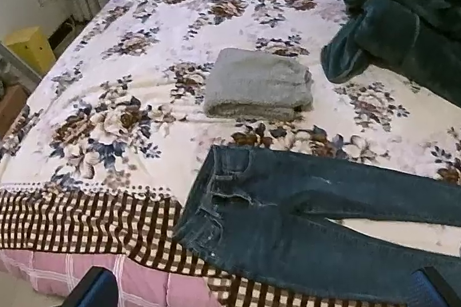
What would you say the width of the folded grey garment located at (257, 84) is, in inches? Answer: Approximately 12.1 in
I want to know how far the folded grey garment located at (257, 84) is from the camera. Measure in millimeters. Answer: Approximately 962 mm
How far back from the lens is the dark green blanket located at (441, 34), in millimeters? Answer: Approximately 994 mm
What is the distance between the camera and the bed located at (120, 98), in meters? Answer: Approximately 1.068 m
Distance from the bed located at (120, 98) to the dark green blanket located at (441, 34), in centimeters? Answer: Approximately 111.2 cm
